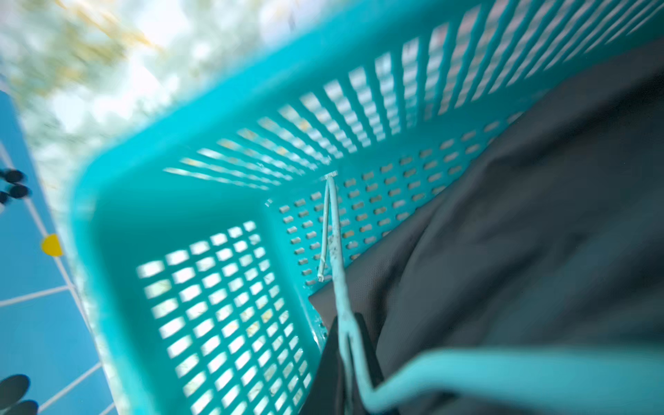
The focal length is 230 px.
Question: Looking at this photo, what's the depth of the point at (274, 66), in centimetres?
Answer: around 8.3 centimeters

Question: If you measured straight from the point at (195, 336) to the point at (312, 354) with a ruler, what would you get, in centimetres?
Answer: around 10.5 centimeters

Question: I'd like the distance from the camera to the point at (268, 150). (Unit: centimetres)
Answer: around 12.5 centimeters

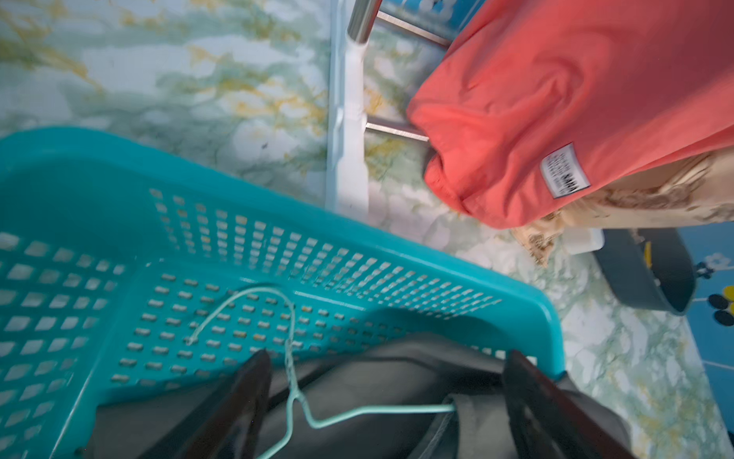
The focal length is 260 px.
Question: Looking at this photo, what's the depth of the point at (249, 172), in centimetres?
Answer: around 25.1 centimeters

Question: If you measured straight from the point at (249, 172) to the point at (121, 91) with a ruler, what would you get, in centimetres?
Answer: around 11.3 centimeters

Question: I'd like the distance from the camera to the point at (121, 91). (Unit: centimetres)
Answer: around 22.5 centimeters

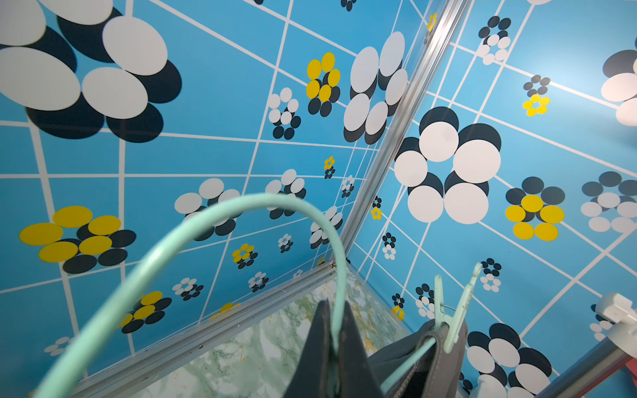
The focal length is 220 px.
Question: Looking at this photo, what's the depth of the point at (139, 81), in centimetres?
Answer: around 22.9 centimeters

Question: If you measured straight from the point at (139, 81) to the point at (74, 210) with a ruler, what would you get, in centimetres?
Answer: around 15.5 centimeters

Question: I'd like the distance from the camera to the point at (475, 240). (Unit: centimetres)
Answer: around 51.9 centimeters

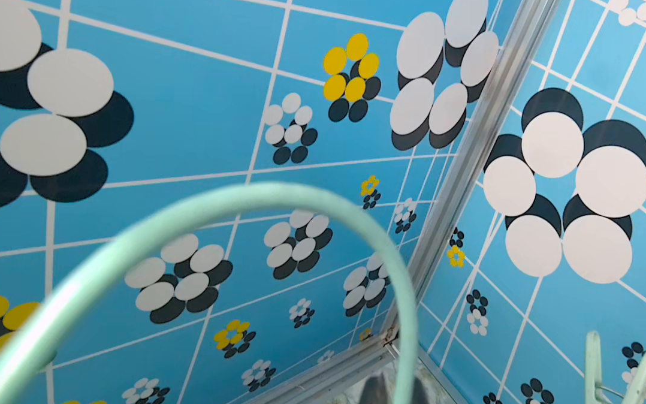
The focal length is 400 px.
Question: Looking at this photo, what's the depth of the point at (156, 61), in centimetres?
Answer: around 32.5 centimeters

Question: If you measured straight from the point at (135, 213) to the point at (501, 109) with a ruler, what would you get, in centimetres?
Answer: around 50.8 centimeters

Question: I'd like the distance from the camera to the point at (610, 68). (Unit: centimetres)
Answer: around 47.5 centimeters

